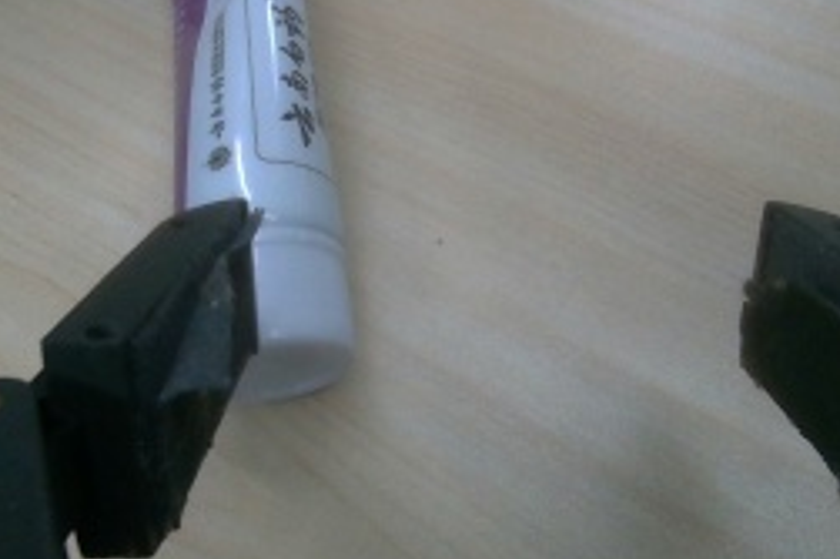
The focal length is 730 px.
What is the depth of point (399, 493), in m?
0.122
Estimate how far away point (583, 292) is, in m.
0.139
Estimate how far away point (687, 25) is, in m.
0.174
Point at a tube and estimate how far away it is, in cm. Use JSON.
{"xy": [249, 132], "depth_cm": 12.3}
